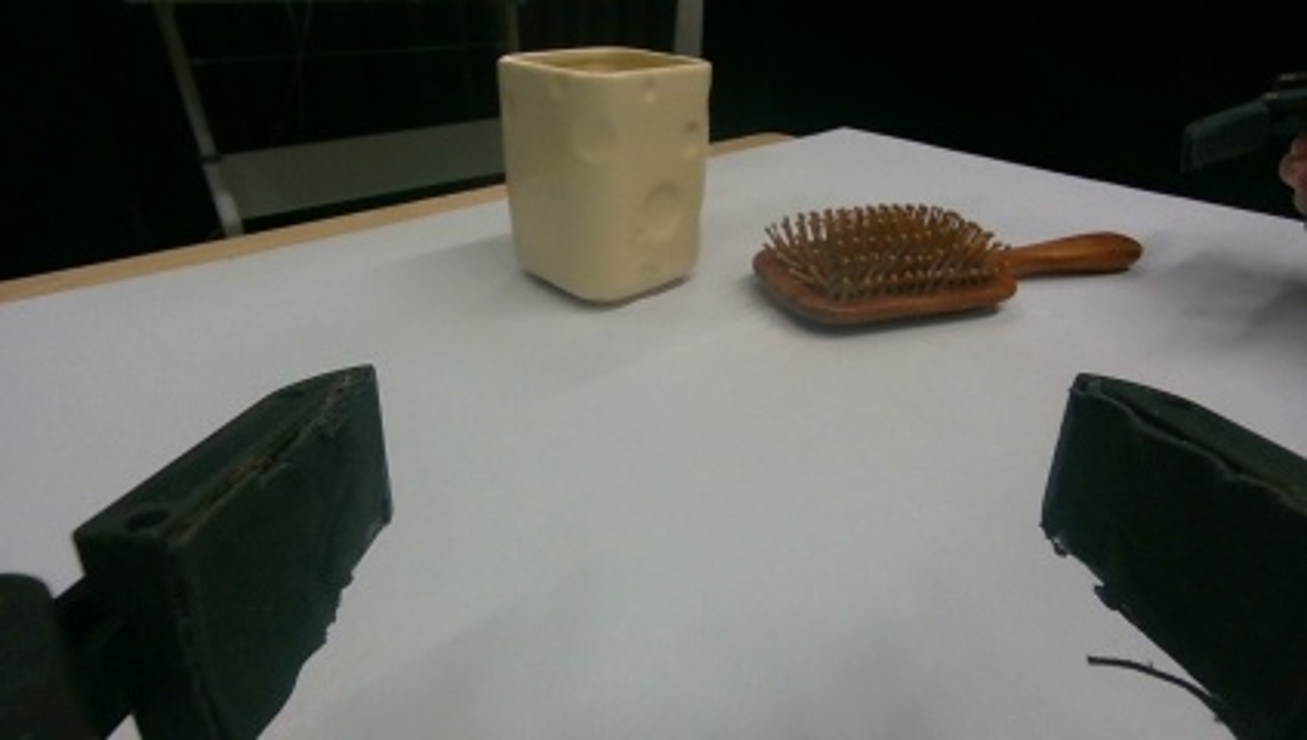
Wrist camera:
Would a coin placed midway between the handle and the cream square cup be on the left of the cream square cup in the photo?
No
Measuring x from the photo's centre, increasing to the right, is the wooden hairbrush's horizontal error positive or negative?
Positive
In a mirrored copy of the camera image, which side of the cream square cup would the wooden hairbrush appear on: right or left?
Left
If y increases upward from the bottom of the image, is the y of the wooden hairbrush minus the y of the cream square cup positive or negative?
Negative
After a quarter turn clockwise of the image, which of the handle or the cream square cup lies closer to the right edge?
The cream square cup
